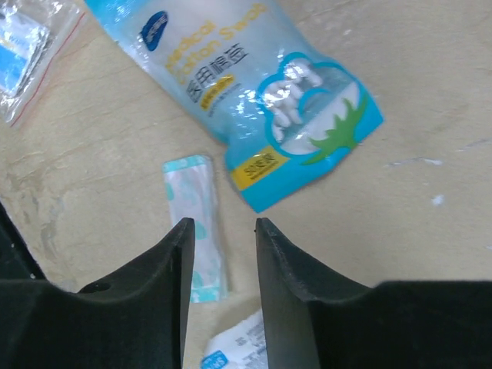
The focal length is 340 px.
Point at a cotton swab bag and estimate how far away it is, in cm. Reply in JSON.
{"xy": [275, 98], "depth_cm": 18.1}
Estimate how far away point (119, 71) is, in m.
0.215
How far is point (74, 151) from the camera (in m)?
0.220
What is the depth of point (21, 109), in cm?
22.2
